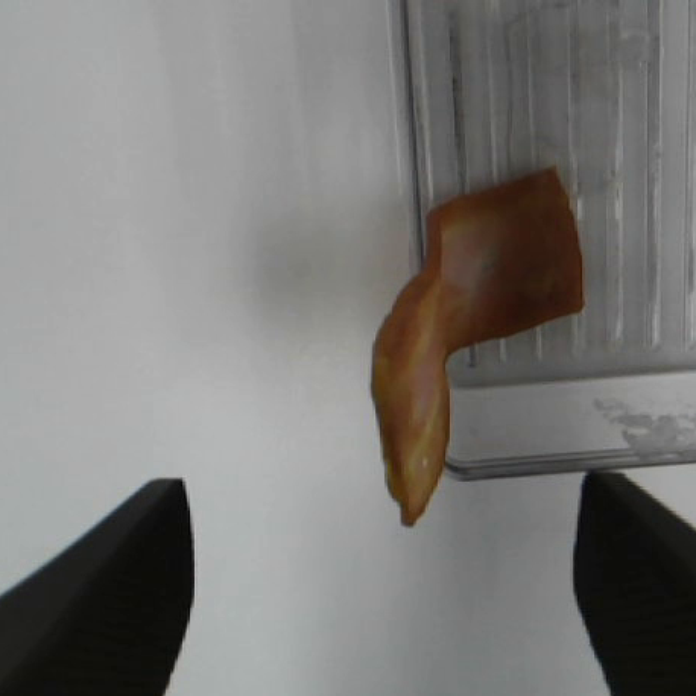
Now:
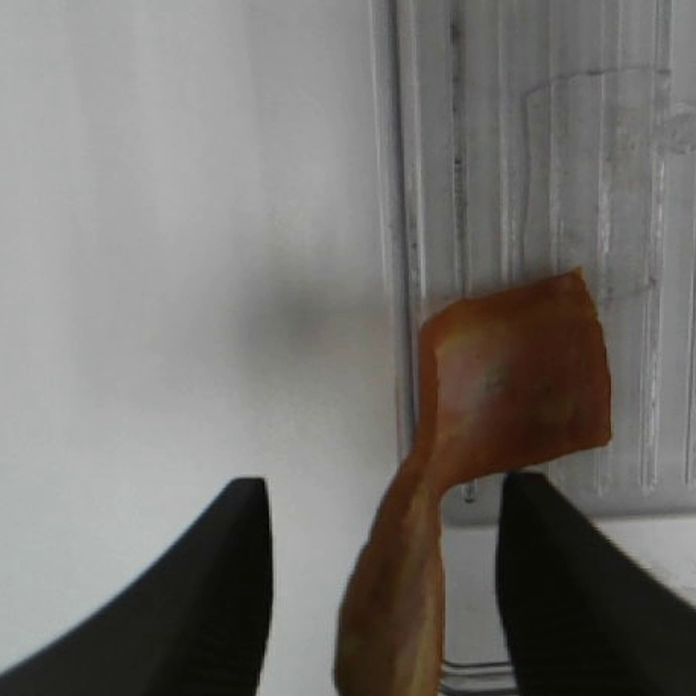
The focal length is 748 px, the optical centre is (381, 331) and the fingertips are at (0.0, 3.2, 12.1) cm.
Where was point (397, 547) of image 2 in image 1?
[408, 319]
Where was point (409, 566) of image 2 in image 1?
[421, 346]
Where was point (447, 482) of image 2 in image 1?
[452, 345]
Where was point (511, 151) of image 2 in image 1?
[497, 72]
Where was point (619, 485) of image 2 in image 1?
[592, 350]
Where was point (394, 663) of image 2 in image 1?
[411, 404]
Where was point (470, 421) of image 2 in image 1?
[470, 296]
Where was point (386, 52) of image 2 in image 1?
out of view
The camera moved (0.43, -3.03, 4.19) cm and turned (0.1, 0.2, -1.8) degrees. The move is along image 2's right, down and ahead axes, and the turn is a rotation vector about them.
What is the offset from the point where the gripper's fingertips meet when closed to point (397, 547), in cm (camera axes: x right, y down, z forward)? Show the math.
Same point in image 1: (408, 319)
Lens distortion: small
With the camera's turn undone = (408, 319) rotated by (-0.1, -0.2, 1.8) degrees = (406, 321)
Disparity in y = 321 − 547 = -226 px
Pixels from centre = 321 − 331 = -10 px
Depth = (focal length × move down − pixels from centre × move ahead) ÷ disparity = (748 × (-3.03) − (-10) × 4.19) ÷ (-226) = (-2266.44 − (-41.9)) ÷ (-226) = -2224.54 ÷ (-226) = 9.8 cm
Right of the camera = (x − centre x) × depth ÷ focal length = (397 − 381) × 9.8 ÷ 748 = 0.2 cm
Down from the camera = (y − centre y) × depth ÷ focal length = (547 − 331) × 9.8 ÷ 748 = 2.8 cm
From the fingertips = (right, down, depth) − fingertips = (0.2, 2.8, 9.8) − (0.0, 3.2, 12.1) = (0.2, -0.4, -2.3) cm
Between the fingers? maybe
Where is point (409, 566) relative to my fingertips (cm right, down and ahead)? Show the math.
Same point in image 1: (421, 346)
Lens distortion: small
With the camera's turn undone = (421, 346) rotated by (-0.1, -0.2, 1.8) degrees = (418, 349)
Disparity in y = 349 − 566 = -217 px
Pixels from centre = 349 − 331 = 18 px
Depth = (focal length × move down − pixels from centre × move ahead) ÷ disparity = (748 × (-3.03) − 18 × 4.19) ÷ (-217) = (-2266.44 − 75.42) ÷ (-217) = -2341.86 ÷ (-217) = 10.8 cm
Right of the camera = (x − centre x) × depth ÷ focal length = (409 − 381) × 10.8 ÷ 748 = 0.4 cm
Down from the camera = (y − centre y) × depth ÷ focal length = (566 − 331) × 10.8 ÷ 748 = 3.4 cm
From the fingertips = (right, down, depth) − fingertips = (0.4, 3.4, 10.8) − (0.0, 3.2, 12.1) = (0.4, 0.2, -1.3) cm
Between the fingers? yes
